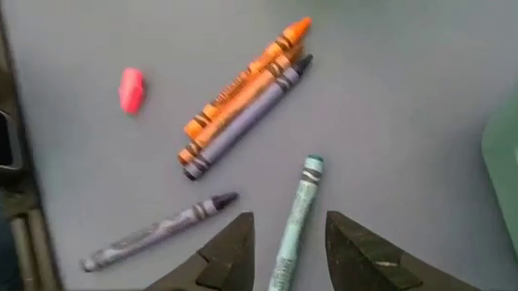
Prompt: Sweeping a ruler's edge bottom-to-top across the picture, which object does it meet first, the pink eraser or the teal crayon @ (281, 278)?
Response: The teal crayon

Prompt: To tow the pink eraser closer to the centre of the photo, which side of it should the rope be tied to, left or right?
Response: Right

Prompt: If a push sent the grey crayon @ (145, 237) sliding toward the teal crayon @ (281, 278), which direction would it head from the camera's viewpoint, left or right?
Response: Right

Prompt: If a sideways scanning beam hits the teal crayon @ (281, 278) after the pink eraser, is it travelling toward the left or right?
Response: Right

